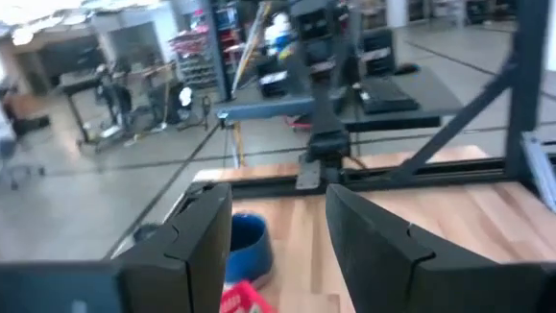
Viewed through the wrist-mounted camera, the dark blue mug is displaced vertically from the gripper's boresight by 276 millimetres down.
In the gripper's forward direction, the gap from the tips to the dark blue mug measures 291 millimetres.
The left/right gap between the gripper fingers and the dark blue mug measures 13 millimetres left.
